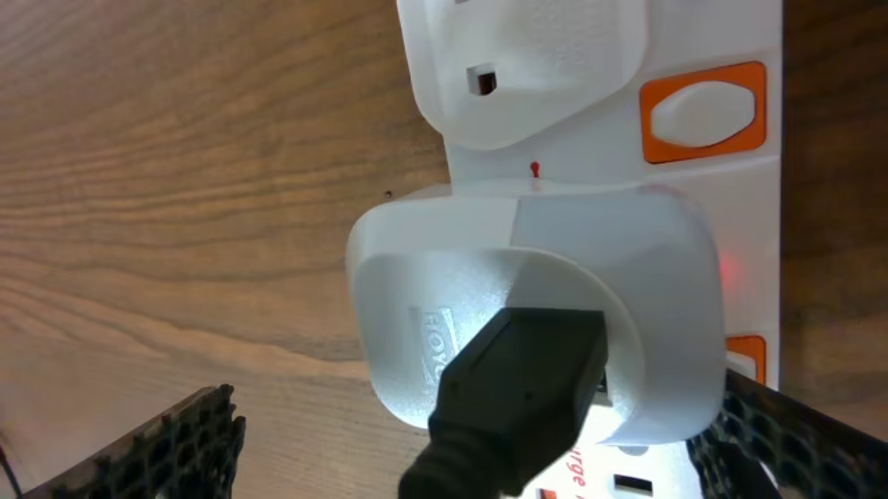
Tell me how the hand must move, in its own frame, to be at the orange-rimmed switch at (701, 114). Right by 4.8 centimeters; up by 5.9 centimeters; forward by 1.3 centimeters
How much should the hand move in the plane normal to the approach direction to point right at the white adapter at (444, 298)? Right by 0.1 centimeters; up by 3.2 centimeters
